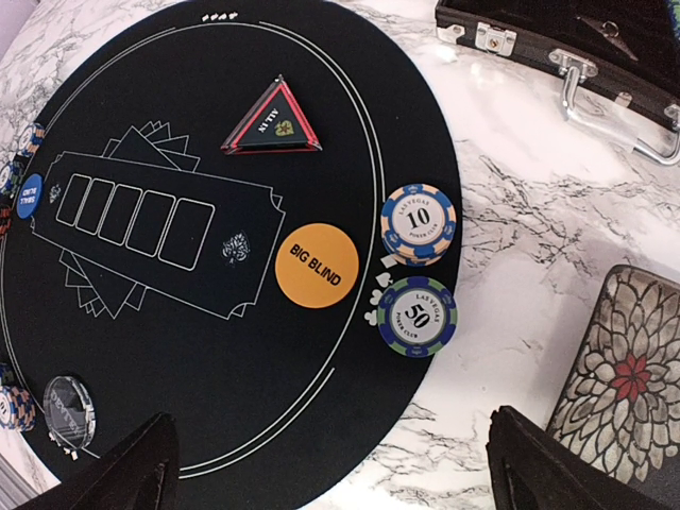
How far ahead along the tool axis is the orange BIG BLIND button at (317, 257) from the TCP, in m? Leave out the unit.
0.13
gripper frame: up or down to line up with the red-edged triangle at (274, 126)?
up
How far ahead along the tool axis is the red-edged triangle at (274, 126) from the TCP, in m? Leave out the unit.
0.19
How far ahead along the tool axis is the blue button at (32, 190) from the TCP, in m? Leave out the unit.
0.22
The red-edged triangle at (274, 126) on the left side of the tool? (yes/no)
yes
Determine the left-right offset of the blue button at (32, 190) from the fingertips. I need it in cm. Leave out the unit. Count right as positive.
-31
